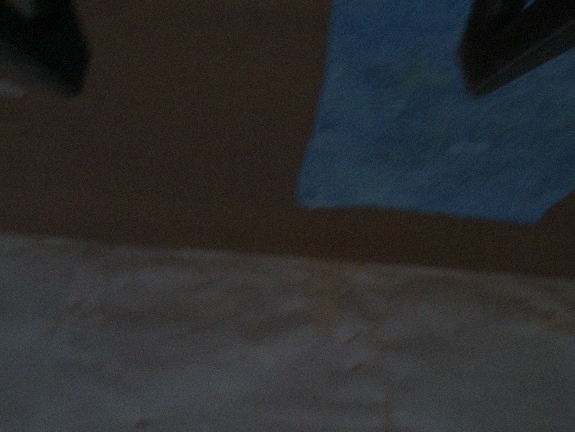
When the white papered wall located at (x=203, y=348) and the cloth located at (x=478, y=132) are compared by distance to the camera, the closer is the cloth.
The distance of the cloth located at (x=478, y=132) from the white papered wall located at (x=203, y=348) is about 45.2 centimetres.
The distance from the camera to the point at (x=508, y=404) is 55.4 centimetres.
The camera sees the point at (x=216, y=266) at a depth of 62.0 centimetres.
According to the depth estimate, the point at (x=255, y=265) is 62.6 centimetres from the camera.
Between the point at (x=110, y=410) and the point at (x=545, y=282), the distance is 69.6 centimetres.
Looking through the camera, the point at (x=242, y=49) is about 29.2 centimetres away.
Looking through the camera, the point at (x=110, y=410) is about 52.1 centimetres away.
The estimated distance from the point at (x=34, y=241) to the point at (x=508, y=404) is 76.2 centimetres.
